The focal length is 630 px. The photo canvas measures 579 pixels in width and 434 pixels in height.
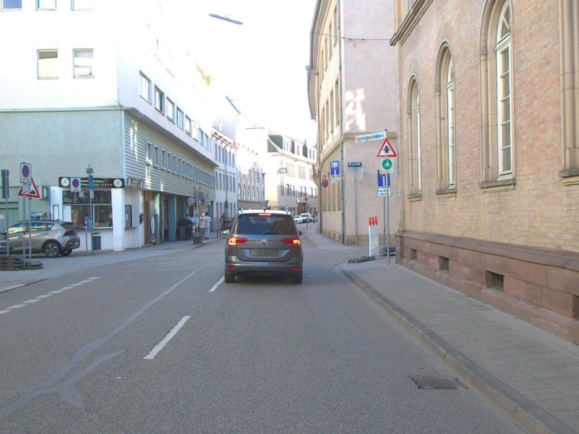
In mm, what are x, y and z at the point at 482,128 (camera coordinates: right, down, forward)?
(3156, -1376, 10418)

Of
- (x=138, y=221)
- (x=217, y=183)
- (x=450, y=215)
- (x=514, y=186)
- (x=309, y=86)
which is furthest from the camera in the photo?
(x=217, y=183)

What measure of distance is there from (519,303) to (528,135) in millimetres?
2169

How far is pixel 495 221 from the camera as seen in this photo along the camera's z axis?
984cm

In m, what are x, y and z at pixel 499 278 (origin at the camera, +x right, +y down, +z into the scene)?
(3.27, 0.91, 9.93)

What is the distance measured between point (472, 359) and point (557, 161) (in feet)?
8.59

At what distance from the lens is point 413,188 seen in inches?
644

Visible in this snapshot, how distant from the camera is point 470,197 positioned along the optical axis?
11184 millimetres

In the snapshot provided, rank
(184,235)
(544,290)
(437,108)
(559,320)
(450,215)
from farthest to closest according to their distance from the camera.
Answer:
(184,235)
(437,108)
(450,215)
(544,290)
(559,320)

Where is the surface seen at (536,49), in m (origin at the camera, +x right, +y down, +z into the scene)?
(3.17, -2.06, 8.20)

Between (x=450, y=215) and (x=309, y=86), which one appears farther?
(x=309, y=86)

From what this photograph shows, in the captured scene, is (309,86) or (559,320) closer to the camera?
(559,320)

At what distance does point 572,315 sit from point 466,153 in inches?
186

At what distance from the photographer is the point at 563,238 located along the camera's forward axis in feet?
24.6

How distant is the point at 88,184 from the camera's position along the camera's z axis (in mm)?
29330

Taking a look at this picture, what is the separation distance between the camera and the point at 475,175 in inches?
426

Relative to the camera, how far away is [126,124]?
29.5 metres

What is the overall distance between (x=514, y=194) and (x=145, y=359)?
552 centimetres

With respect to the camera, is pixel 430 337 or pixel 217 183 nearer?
pixel 430 337

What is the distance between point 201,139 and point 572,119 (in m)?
53.3

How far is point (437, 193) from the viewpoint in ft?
44.6

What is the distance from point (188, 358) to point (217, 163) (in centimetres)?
6190

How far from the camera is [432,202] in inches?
555
